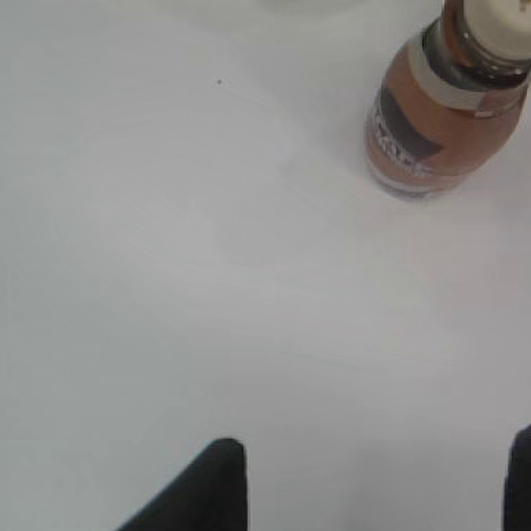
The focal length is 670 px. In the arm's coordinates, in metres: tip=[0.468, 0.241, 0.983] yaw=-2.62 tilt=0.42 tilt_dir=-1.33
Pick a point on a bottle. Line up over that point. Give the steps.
Bottle: pixel (447, 109)
Going straight down, the gripper lands at: (317, 385)
Error right in the picture ~ 0.041 m
Error up in the picture ~ 0.107 m
Picture right, in the arm's axes = (cos(yaw), sin(yaw)) = (cos(-2.62), sin(-2.62)) = (-0.867, -0.498)
Picture up, in the arm's axes = (-sin(yaw), cos(yaw)) = (0.498, -0.867)
Move = error right * picture right + error up * picture up = 0.041 * (-0.867, -0.498) + 0.107 * (0.498, -0.867) = (0.018, -0.113) m
Goal = tip + move = (0.468, 0.241) + (0.018, -0.113) = (0.486, 0.128) m
Distance to move = sqrt(0.018**2 + (-0.113)**2) = 0.114 m
Lined up before moving (within 0.02 m)? 0.114 >= 0.02, so no
